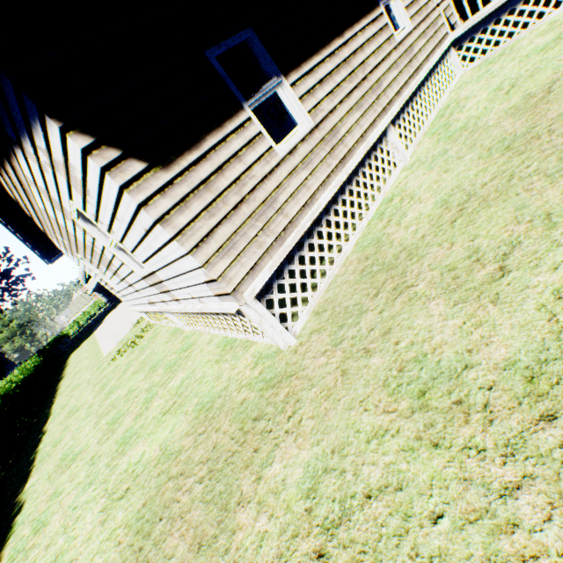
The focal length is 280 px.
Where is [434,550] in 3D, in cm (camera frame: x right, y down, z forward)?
(89, 156, 164)

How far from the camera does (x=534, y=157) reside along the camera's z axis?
11.7 ft

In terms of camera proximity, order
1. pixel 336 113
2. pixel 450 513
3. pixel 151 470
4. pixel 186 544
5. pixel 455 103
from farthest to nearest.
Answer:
pixel 455 103 > pixel 336 113 > pixel 151 470 > pixel 186 544 > pixel 450 513

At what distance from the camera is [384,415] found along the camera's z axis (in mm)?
2414

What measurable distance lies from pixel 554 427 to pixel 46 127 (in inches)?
191

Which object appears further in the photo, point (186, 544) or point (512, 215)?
point (512, 215)

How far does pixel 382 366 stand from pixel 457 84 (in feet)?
30.3

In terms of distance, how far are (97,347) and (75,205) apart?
1805 cm

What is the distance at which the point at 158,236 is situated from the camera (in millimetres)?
3436

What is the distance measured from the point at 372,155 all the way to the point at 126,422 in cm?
766

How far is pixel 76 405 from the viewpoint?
10.5 metres

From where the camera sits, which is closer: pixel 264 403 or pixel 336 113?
pixel 264 403

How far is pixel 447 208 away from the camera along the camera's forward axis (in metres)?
4.00

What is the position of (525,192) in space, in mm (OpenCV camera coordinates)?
(2798, -1023, 3227)

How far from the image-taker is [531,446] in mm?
1682

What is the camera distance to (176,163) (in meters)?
3.32

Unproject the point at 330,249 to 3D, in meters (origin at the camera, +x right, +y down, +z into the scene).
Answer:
(0.98, -0.64, 5.63)

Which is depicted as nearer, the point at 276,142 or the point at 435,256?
the point at 435,256

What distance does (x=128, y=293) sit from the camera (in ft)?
29.4

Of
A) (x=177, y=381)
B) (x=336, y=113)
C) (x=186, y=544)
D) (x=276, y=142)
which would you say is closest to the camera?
(x=186, y=544)

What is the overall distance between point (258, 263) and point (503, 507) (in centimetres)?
314

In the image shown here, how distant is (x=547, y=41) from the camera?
19.6ft

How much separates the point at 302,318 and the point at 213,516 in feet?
8.29
